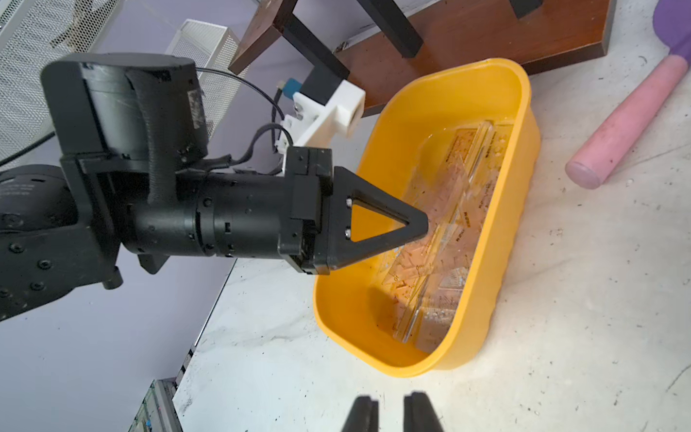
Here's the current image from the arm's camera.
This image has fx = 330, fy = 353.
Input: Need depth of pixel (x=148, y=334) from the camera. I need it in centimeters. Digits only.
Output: 66.6
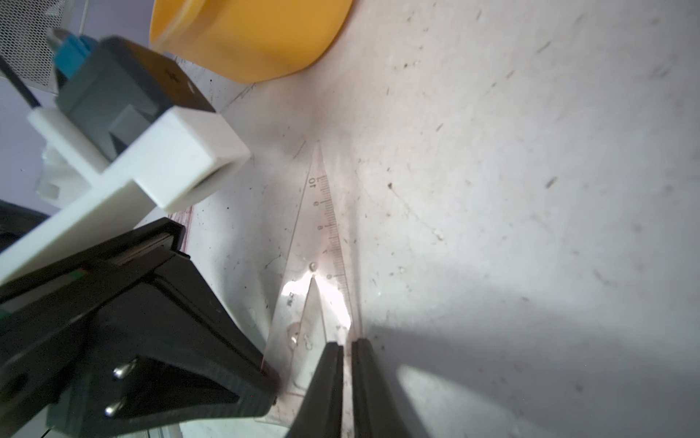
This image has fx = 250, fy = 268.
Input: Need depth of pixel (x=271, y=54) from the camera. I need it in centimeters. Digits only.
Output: 13.3
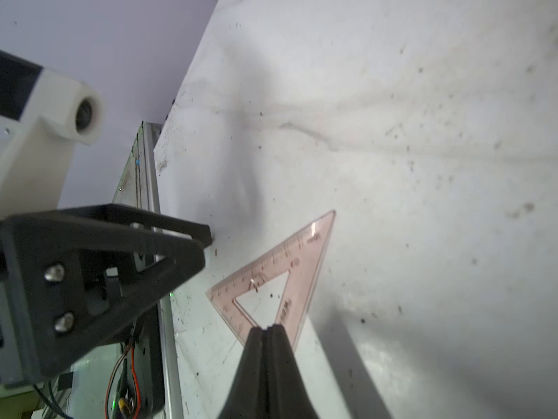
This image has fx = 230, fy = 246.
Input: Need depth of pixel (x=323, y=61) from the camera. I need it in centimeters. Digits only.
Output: 13.2
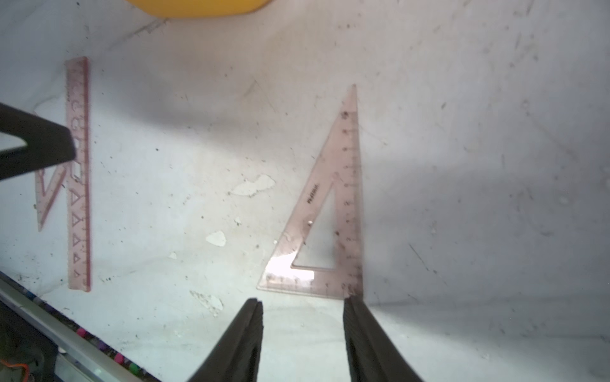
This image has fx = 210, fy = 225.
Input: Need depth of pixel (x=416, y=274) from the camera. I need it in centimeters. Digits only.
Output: 12.0
